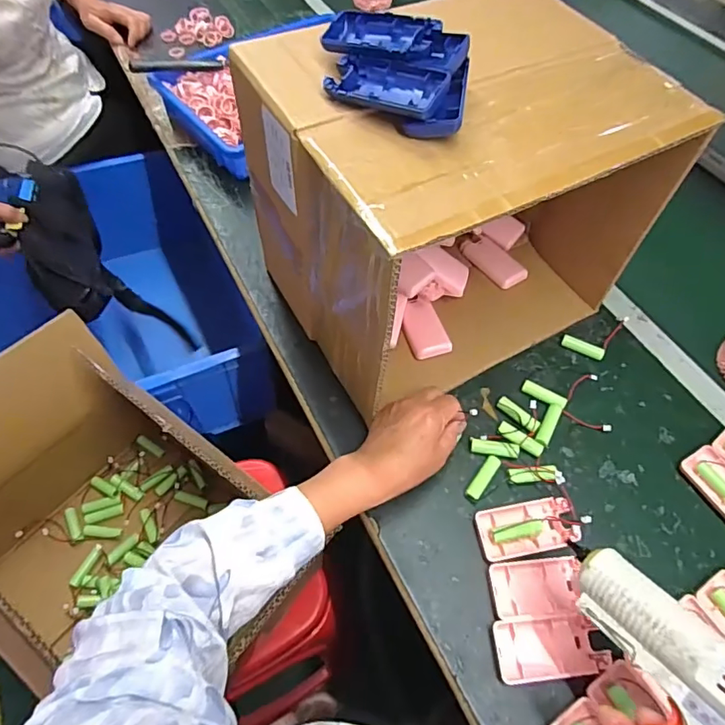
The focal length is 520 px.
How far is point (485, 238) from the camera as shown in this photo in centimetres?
67.6

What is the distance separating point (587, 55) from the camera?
44.5cm

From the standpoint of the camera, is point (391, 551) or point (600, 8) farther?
point (600, 8)

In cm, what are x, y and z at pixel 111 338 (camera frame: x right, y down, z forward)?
(-49.2, -5.0, 104.4)

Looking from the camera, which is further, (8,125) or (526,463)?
(8,125)

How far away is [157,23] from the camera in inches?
39.86

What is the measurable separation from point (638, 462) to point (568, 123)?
350 millimetres

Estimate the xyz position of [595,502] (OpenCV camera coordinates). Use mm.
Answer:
(235, 140, 515)

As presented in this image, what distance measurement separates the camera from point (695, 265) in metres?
0.99

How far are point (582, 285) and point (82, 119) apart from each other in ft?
3.07

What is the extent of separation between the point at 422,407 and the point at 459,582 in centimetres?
16.0

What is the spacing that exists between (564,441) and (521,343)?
0.440 feet

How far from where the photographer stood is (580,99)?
16.53 inches

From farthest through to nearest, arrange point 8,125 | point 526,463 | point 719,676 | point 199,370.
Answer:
point 8,125, point 199,370, point 526,463, point 719,676

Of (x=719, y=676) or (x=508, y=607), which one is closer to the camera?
(x=719, y=676)

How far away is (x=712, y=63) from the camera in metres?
1.11

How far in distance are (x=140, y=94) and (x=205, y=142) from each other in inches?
8.34

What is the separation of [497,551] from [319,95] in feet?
1.39

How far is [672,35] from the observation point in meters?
1.16

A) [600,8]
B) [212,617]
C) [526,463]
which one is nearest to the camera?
[212,617]

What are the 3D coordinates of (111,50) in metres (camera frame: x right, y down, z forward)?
(-0.459, -0.574, 0.942)

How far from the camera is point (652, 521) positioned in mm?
507

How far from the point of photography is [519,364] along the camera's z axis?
59.7 cm
